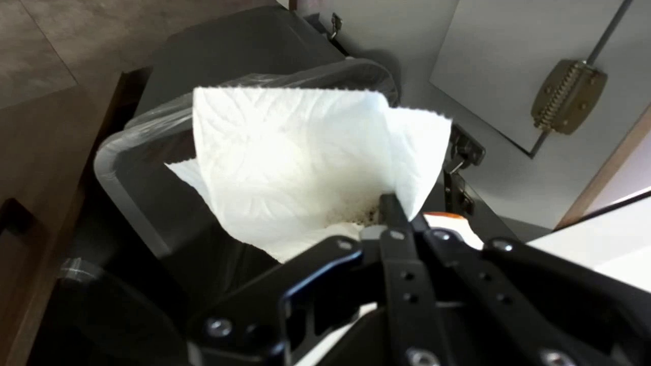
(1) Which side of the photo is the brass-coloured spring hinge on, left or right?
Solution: right
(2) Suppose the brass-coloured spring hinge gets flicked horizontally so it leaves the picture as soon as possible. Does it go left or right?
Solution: right
